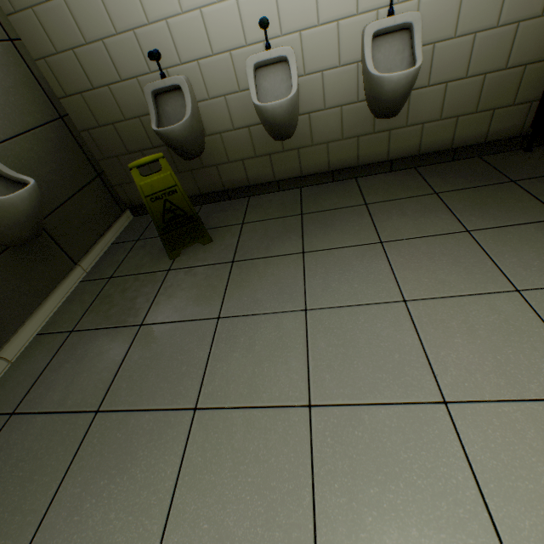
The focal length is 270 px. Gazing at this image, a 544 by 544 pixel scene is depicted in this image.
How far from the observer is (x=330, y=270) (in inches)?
65.1

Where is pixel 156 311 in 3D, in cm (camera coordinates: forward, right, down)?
(171, -73, 25)

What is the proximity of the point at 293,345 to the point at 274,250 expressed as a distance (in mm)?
795

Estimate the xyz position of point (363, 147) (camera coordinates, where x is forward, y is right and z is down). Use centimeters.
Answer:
(231, 77, -106)

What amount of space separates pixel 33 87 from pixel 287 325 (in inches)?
99.4

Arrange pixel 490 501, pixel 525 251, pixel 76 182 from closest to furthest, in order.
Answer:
pixel 490 501 → pixel 525 251 → pixel 76 182

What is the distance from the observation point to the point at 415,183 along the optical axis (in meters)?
2.19

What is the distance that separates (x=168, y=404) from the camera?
48.7 inches

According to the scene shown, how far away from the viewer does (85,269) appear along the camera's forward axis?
7.32ft

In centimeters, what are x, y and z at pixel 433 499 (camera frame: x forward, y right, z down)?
(83, 49, 69)

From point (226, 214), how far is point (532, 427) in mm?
2286

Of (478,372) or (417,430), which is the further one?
(478,372)

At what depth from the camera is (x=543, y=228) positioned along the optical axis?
154cm

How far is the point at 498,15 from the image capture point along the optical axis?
5.68 ft

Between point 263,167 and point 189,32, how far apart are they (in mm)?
1042

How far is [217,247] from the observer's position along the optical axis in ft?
6.92

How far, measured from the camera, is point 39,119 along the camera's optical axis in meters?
2.02

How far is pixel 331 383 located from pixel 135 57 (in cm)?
253

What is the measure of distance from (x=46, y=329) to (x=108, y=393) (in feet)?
2.85

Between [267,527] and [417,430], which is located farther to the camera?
[417,430]

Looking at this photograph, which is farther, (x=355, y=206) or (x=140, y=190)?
(x=355, y=206)

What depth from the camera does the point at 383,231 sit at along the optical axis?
1.82 m

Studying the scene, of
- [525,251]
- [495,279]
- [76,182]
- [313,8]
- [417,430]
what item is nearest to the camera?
[417,430]
